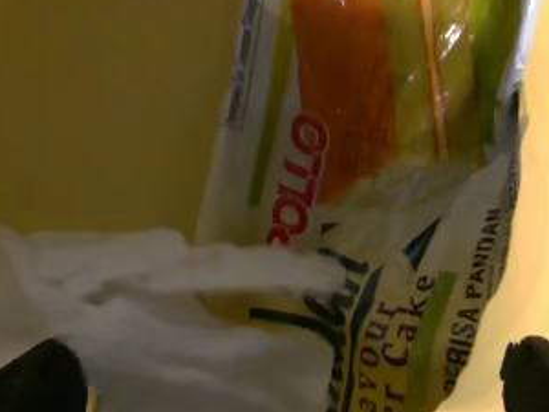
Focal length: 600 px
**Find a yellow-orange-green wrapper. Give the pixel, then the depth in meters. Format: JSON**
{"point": [388, 105], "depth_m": 0.097}

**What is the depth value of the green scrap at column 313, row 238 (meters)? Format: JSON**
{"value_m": null}

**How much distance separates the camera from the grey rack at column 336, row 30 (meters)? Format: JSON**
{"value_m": null}

